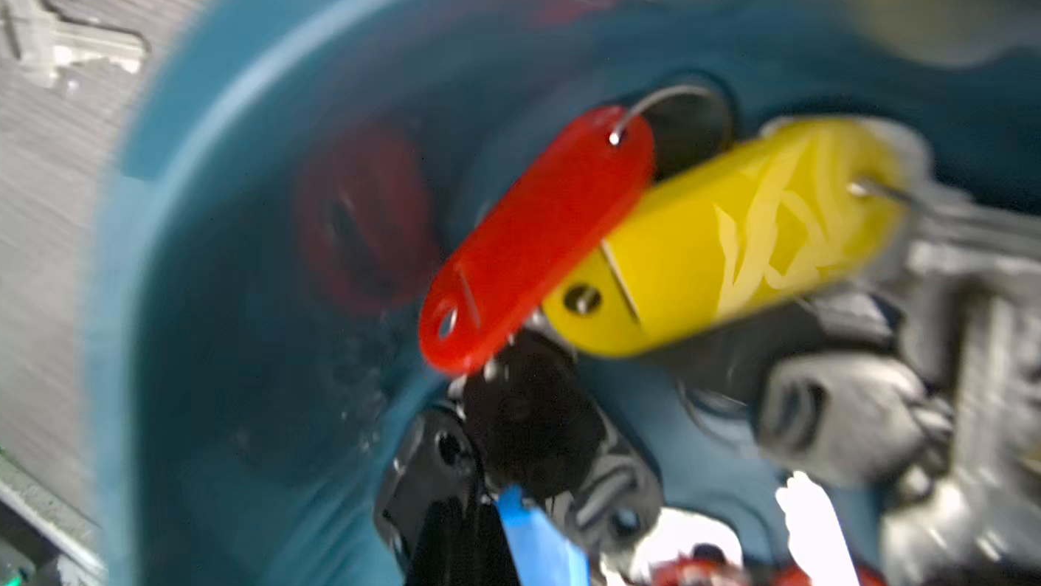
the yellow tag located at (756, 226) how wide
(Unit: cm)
2.1

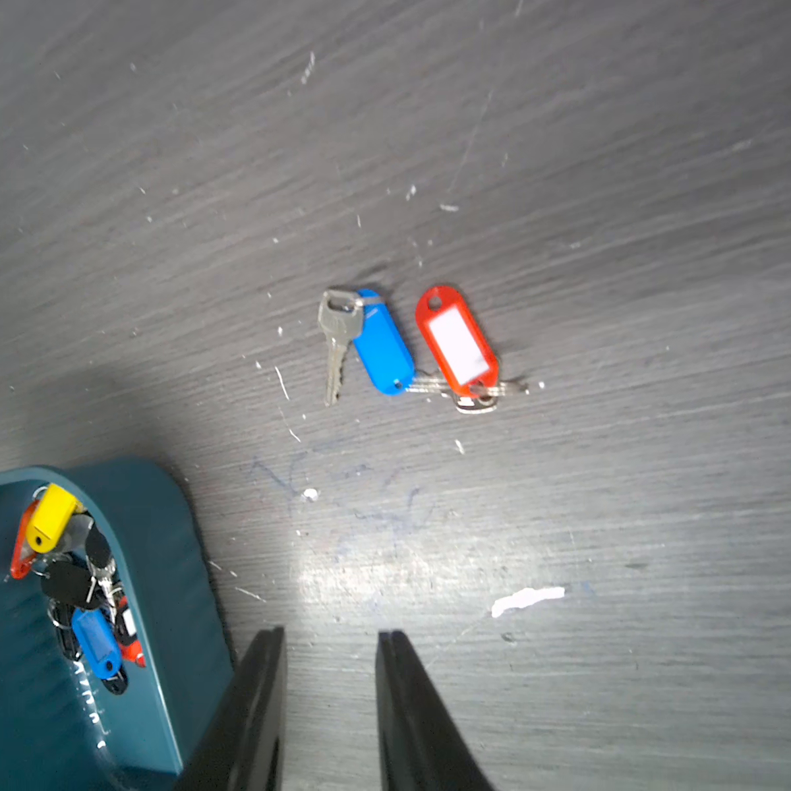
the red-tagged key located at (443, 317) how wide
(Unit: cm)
2.1

